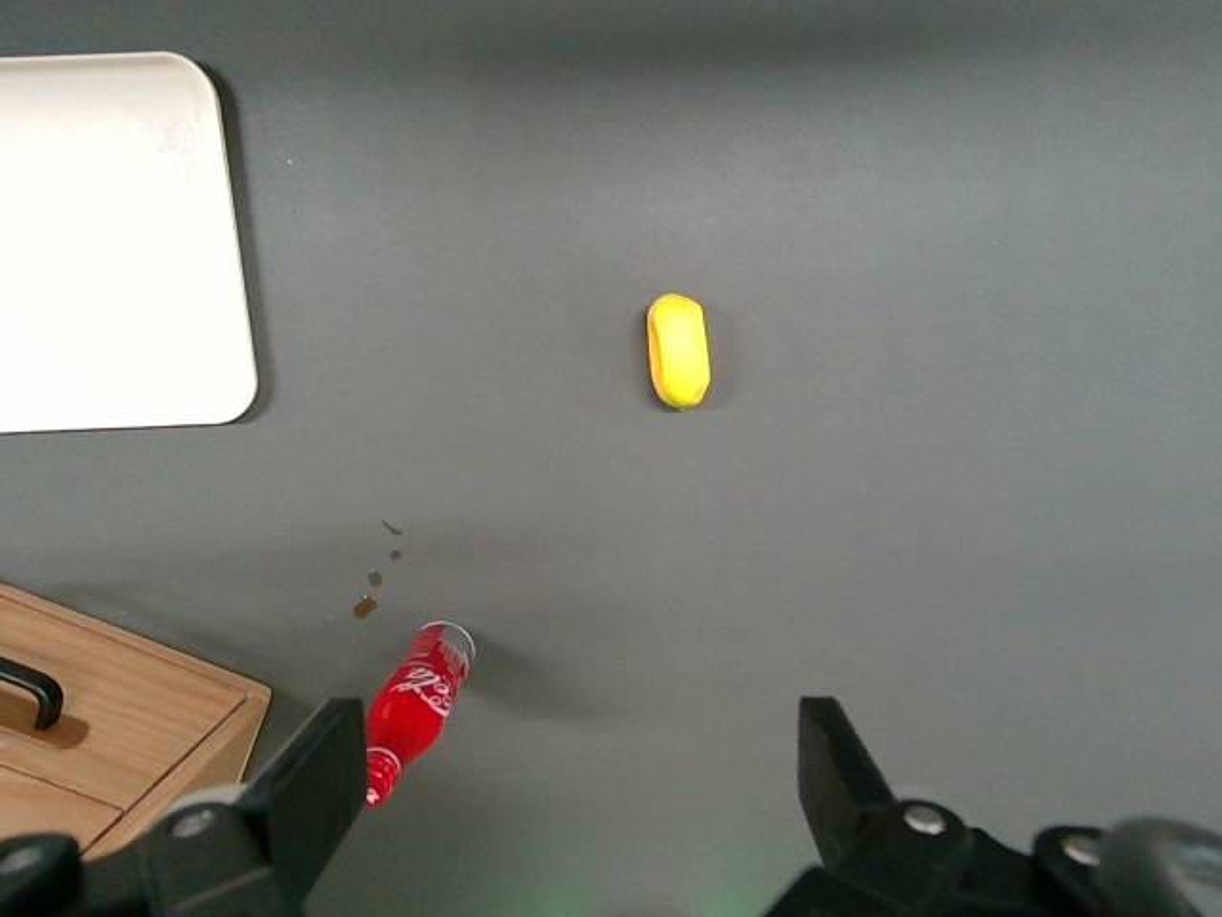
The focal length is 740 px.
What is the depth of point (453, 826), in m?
0.66
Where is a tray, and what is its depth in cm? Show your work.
Location: (115, 241)
Opposite edges: (117, 53), (130, 426)
Size in pixels = √((130 - 117)² + (426 - 53)²) = 373 px
Real size ≈ 27.3 cm
Depth = focal length × real size / size in pixels = 740 × 27.3 / 373 = 54.2 cm
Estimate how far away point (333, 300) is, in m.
0.56
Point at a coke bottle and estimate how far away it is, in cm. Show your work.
Location: (415, 703)
Opposite edges: (377, 692), (440, 734)
Size in pixels = √((440 - 377)² + (734 - 692)²) = 76 px
Real size ≈ 5.3 cm
Depth = focal length × real size / size in pixels = 740 × 5.3 / 76 = 51.6 cm
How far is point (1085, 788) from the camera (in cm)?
65.2
